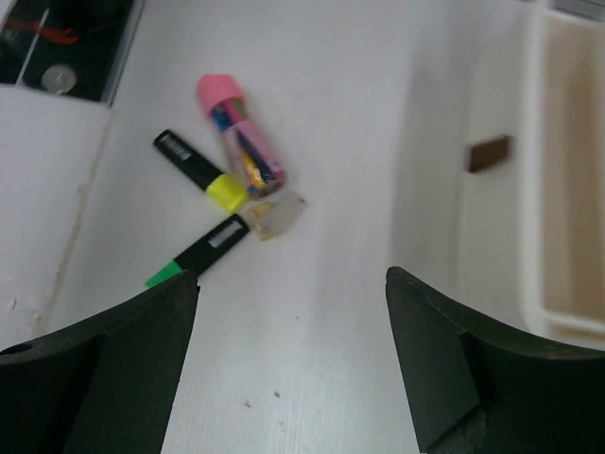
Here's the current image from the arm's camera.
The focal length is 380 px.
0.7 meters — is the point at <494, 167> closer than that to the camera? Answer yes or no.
yes
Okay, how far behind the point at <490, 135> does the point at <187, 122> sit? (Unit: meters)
0.094
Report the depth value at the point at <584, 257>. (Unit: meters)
0.254
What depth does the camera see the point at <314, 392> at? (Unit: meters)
0.341
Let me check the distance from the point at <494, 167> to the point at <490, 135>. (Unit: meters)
0.032
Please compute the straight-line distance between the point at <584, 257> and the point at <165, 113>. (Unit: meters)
0.384
